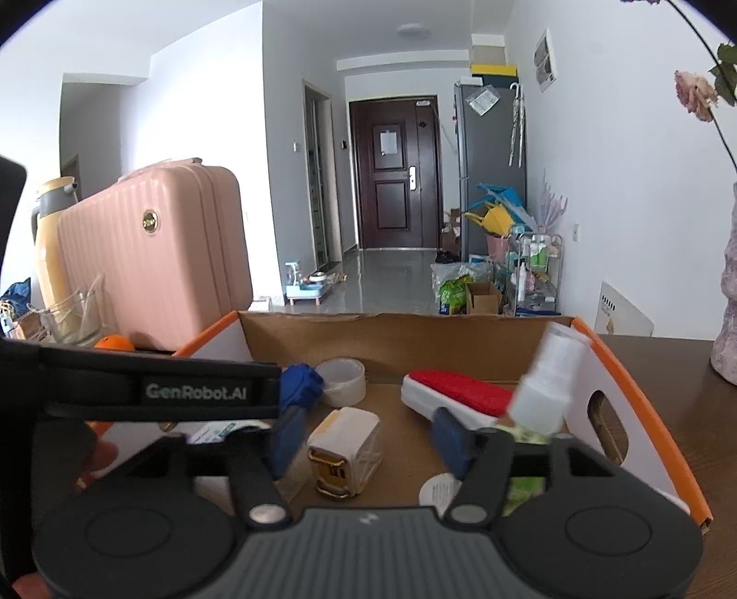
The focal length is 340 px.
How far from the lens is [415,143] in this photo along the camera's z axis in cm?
402.6

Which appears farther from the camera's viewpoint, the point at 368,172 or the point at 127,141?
the point at 368,172

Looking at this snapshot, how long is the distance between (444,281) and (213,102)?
248.4 centimetres

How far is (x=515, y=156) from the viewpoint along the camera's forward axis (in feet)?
7.755

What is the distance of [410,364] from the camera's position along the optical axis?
1.050 feet

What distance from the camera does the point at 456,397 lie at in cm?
24.0

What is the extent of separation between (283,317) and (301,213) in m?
3.037

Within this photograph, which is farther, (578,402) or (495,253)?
(495,253)

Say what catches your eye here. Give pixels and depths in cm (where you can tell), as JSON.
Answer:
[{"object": "gold clasp", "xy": [331, 465], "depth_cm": 19.3}, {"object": "white spray bottle", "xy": [553, 382]}, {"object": "blue cap", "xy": [302, 384], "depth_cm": 26.9}]

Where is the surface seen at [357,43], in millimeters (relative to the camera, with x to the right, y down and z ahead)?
(-150, -3383, 2927)

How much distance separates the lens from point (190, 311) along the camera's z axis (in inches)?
14.27

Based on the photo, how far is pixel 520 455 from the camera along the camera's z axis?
82mm

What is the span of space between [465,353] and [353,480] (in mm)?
162

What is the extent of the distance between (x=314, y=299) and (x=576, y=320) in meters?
2.743

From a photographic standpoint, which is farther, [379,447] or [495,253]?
[495,253]

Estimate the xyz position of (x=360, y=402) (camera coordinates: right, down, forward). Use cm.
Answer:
(-0.9, 6.2, 30.0)

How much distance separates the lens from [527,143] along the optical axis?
2.255 m

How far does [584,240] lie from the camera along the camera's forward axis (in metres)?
1.329
